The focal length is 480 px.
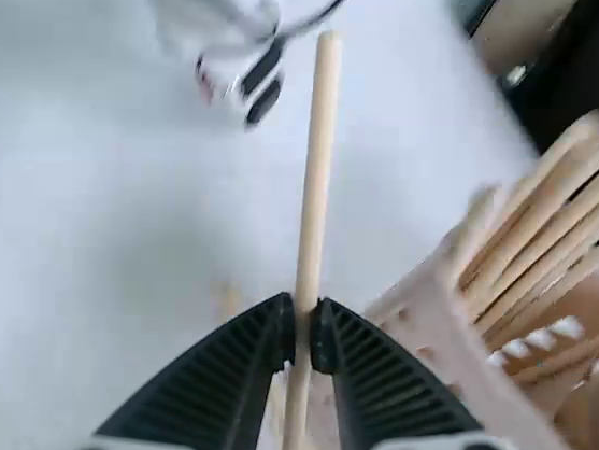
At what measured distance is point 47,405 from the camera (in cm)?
24.2

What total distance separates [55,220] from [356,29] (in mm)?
311

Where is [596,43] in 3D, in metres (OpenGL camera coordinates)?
(0.324, 0.198, -0.517)

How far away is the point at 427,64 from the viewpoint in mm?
470

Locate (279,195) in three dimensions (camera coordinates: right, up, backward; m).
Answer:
(-0.014, 0.021, -0.342)

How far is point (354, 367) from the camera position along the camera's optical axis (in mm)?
102

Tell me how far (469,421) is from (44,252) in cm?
25.2

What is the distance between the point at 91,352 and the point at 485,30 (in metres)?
1.173

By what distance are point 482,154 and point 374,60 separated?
0.431ft

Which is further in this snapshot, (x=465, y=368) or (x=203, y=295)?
(x=203, y=295)

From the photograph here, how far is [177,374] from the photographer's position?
98 millimetres

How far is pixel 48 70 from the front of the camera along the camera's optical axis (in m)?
0.317

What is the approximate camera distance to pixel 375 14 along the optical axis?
47.1 centimetres

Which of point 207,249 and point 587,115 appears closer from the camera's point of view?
point 207,249

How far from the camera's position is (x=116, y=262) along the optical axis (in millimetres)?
282

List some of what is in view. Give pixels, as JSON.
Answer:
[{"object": "single chopstick", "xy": [315, 154]}]

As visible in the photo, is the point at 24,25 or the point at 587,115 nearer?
the point at 24,25

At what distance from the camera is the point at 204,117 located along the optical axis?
34.6 centimetres
